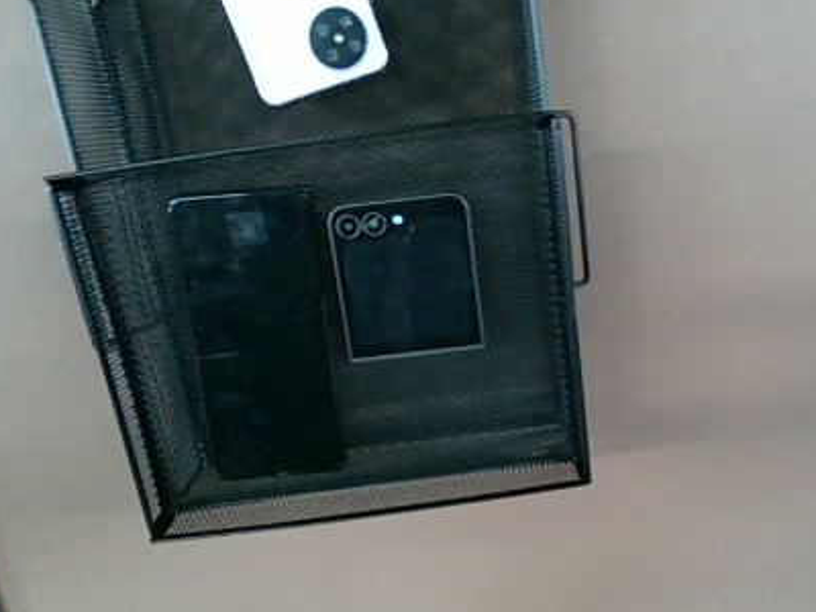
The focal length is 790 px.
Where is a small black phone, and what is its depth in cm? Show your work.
Pixel: (247, 245)
Edges: (239, 192), (274, 473)
Size in the image = sqrt((274 - 239)^2 + (473 - 192)^2) = 283 px
Physical size: about 15.6 cm
Distance from the camera = focal length * physical size / size in the image = 790 * 15.6 / 283 = 43.5 cm
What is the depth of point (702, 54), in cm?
52.1
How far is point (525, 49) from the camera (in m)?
0.512
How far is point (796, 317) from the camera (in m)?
0.575
